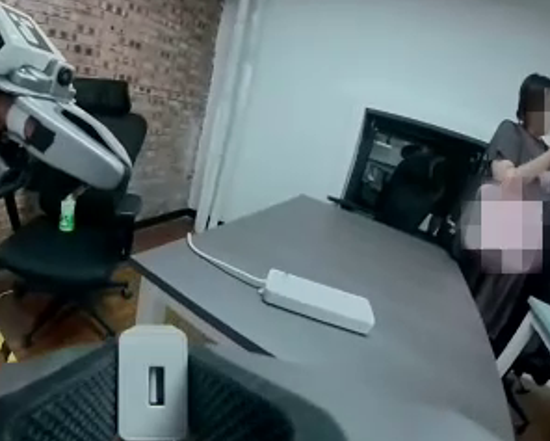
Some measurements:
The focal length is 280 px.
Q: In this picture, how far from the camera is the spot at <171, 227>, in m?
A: 2.206
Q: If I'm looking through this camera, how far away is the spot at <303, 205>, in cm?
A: 127.4
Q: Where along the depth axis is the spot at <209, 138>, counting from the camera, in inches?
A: 89.7
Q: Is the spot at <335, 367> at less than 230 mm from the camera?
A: Nope
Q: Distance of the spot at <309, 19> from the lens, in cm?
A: 182.1
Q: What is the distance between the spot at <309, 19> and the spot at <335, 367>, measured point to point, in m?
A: 2.135
